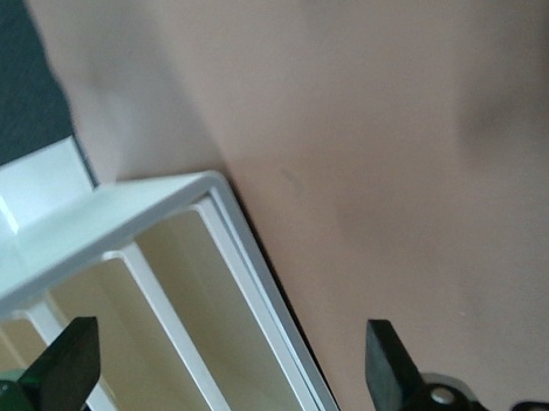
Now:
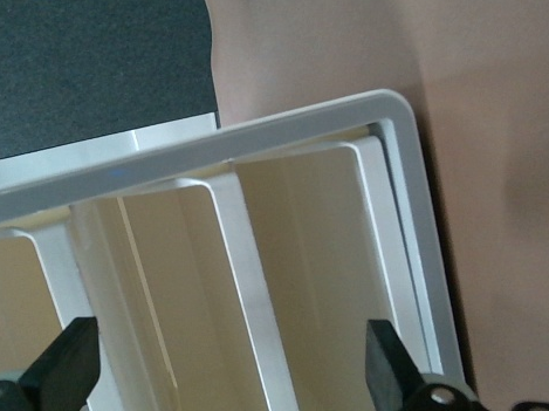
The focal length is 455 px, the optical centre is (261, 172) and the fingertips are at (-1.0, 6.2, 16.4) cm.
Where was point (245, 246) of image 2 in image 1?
[155, 290]
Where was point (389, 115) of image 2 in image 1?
[213, 185]
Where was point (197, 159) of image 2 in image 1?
[111, 241]
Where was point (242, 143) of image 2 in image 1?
[135, 223]
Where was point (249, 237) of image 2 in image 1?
[155, 282]
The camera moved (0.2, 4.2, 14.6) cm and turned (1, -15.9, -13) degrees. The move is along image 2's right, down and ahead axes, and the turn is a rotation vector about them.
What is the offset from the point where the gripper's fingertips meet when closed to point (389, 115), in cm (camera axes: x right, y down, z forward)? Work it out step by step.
Match in image 1: (213, 185)
Lens distortion: small
Corrected for the turn = (213, 185) rotated by (-1, 15.9, 13) degrees = (336, 196)
Shift in y = 196 − 115 = 81 px
Pixels from centre = 196 − 172 = 24 px
Depth = (focal length × move down − pixels from centre × move ahead) ÷ shift = (455 × 4.2 − 24 × 14.6) ÷ 81 = (1911 − 350.4) ÷ 81 = 1560.6 ÷ 81 = 19.3 cm
Right of the camera = (x − centre x) × depth ÷ focal length = (389 − 261) × 19.3 ÷ 455 = 5.4 cm
Down from the camera = (y − centre y) × depth ÷ focal length = (115 − 172) × 19.3 ÷ 455 = -2.4 cm
Offset = (right, down, depth) − fingertips = (5.4, -2.4, 19.3) − (-1.0, 6.2, 16.4) = (6.4, -8.6, 2.9) cm
If I closed now, would that point be between the fingertips? no
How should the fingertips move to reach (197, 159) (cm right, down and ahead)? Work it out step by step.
Match in image 1: (111, 241)
Lens distortion: small
Corrected for the turn = (111, 241) rotated by (-1, 15.9, 13) degrees = (229, 225)
Shift in y = 225 − 159 = 66 px
Pixels from centre = 225 − 172 = 53 px
Depth = (focal length × move down − pixels from centre × move ahead) ÷ shift = (455 × 4.2 − 53 × 14.6) ÷ 66 = (1911 − 773.8) ÷ 66 = 1137.2 ÷ 66 = 17.2 cm
Right of the camera = (x − centre x) × depth ÷ focal length = (197 − 261) × 17.2 ÷ 455 = -2.4 cm
Down from the camera = (y − centre y) × depth ÷ focal length = (159 − 172) × 17.2 ÷ 455 = -0.5 cm
Offset = (right, down, depth) − fingertips = (-2.4, -0.5, 17.2) − (-1.0, 6.2, 16.4) = (-1.4, -6.7, 0.8) cm
If I closed now, would that point be between the fingertips? no
